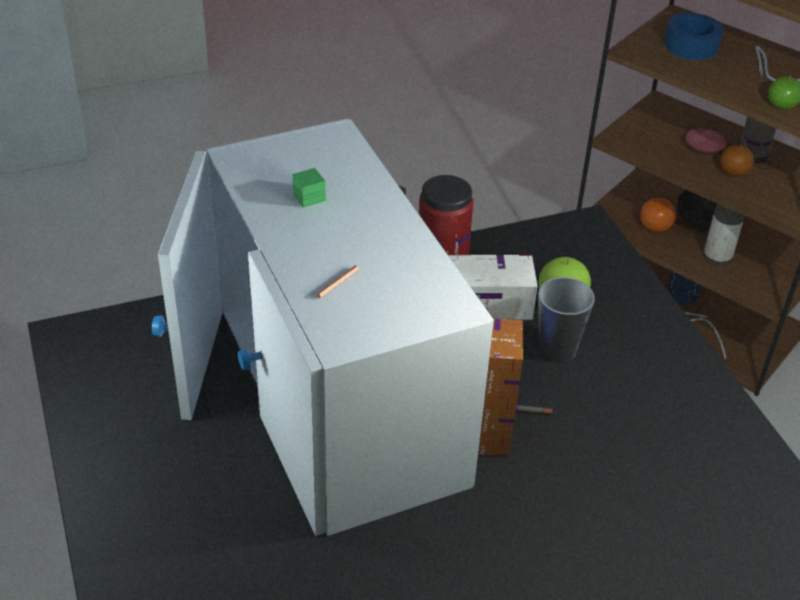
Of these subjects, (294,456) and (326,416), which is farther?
(294,456)

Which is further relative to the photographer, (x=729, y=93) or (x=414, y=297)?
(x=729, y=93)

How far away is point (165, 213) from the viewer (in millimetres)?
3157

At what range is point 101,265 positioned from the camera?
9.814 ft

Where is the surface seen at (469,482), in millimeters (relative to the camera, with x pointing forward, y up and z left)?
(1517, -237, -90)

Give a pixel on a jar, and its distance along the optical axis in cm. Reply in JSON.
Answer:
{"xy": [448, 212], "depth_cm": 175.6}

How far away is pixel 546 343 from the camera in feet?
5.519

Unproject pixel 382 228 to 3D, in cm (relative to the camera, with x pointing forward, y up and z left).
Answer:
(144.6, 8.8, 2.2)

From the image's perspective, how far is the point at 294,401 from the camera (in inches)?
54.15

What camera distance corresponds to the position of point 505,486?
1.530 m

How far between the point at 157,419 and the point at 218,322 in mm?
196

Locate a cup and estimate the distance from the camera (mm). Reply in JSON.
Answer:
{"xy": [560, 326], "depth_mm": 1641}

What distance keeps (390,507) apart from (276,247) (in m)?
0.360

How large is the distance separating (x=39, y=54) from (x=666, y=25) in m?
1.608

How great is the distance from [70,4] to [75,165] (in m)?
0.488

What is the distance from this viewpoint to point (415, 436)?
1406 mm

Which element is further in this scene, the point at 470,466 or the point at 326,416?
the point at 470,466

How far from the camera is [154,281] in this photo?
2952 mm

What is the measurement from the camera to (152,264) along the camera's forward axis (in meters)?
3.000
